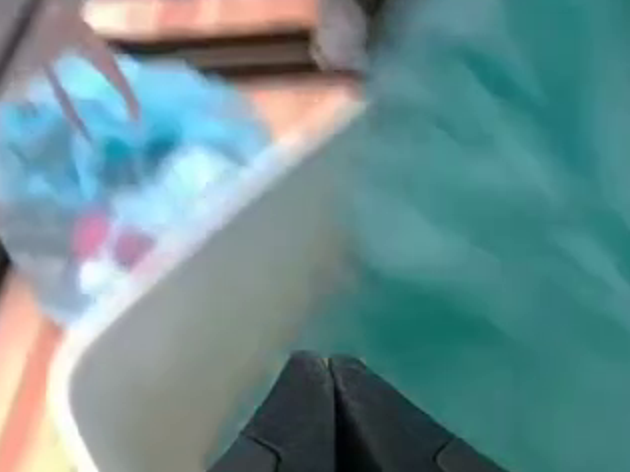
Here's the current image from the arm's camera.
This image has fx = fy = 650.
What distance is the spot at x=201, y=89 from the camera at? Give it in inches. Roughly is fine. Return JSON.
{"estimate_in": 24}
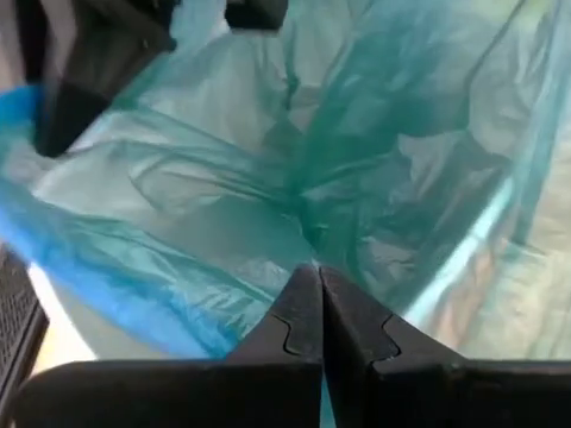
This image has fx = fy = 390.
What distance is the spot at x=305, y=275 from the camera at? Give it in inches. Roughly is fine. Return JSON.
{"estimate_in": 4}
